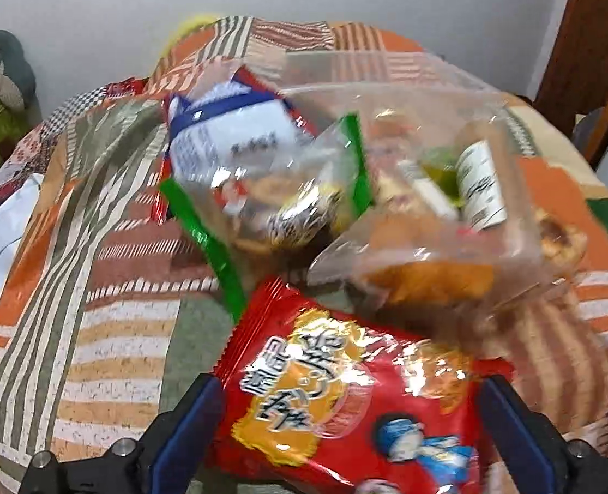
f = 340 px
(1) I want to know how far the point at column 181, row 470 is from the camera. (Unit: millimeters) Roughly is fine.
Solution: The point at column 181, row 470 lies at roughly 69 mm from the camera.
(2) Quick sanity check: the red snack packet near column 353, row 408 more than 60 mm out from the camera? True or false?
Solution: true
(3) Locate the blue-white bag with one point.
Solution: column 233, row 136
